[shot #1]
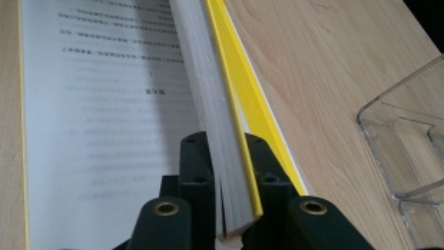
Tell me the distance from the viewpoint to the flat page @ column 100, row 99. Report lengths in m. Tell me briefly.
0.168 meters from the camera.
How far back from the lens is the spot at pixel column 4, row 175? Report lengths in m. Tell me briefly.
Maybe 0.124 meters.
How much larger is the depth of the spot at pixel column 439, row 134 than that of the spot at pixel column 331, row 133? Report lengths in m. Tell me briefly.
Estimated 0.078 meters.
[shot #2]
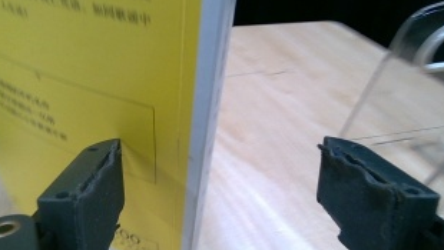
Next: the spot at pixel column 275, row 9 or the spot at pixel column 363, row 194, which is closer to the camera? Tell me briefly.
The spot at pixel column 363, row 194 is closer.
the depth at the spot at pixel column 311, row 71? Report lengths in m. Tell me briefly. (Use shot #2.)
Its depth is about 0.445 meters.
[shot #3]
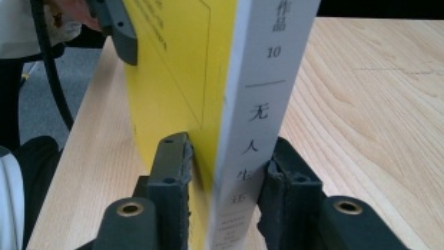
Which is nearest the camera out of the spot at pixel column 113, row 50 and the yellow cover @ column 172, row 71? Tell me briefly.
The yellow cover @ column 172, row 71 is nearer the lens.
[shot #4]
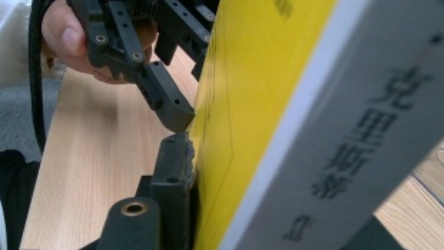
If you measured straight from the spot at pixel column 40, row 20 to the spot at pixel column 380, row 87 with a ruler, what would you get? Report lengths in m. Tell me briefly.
That's roughly 0.261 meters.
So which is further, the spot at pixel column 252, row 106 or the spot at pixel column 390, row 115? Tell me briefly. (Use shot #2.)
That would be the spot at pixel column 252, row 106.
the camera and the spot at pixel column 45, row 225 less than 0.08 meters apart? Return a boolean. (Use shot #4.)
false
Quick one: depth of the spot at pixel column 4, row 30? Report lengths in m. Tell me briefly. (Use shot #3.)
Approximately 0.269 meters.
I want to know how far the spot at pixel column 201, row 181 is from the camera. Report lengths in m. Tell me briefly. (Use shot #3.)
0.095 meters or so.
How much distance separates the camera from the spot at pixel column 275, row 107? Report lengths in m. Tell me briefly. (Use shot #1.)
About 0.236 meters.
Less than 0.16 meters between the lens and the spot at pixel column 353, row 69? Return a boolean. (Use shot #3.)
false
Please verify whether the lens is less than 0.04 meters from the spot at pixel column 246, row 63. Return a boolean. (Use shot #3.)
false
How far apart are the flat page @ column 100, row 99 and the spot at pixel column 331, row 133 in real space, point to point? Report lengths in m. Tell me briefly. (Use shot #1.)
Around 0.175 meters, point to point.
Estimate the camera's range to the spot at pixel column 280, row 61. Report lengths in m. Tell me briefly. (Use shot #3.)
The spot at pixel column 280, row 61 sits about 0.068 meters away.
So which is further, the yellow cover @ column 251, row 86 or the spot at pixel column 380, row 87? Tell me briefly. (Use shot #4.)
I'd go with the yellow cover @ column 251, row 86.
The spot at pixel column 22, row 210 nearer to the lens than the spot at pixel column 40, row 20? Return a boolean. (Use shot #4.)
false
